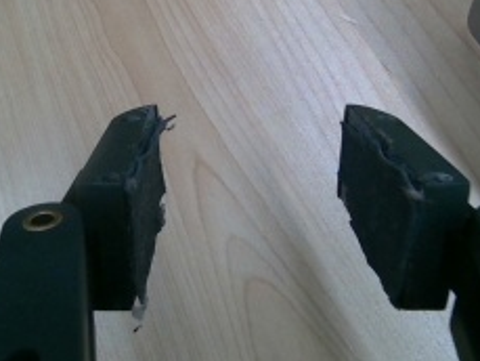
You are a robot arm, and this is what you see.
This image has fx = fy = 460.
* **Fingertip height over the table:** 5.7 centimetres.
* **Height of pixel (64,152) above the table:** 0.0 centimetres.
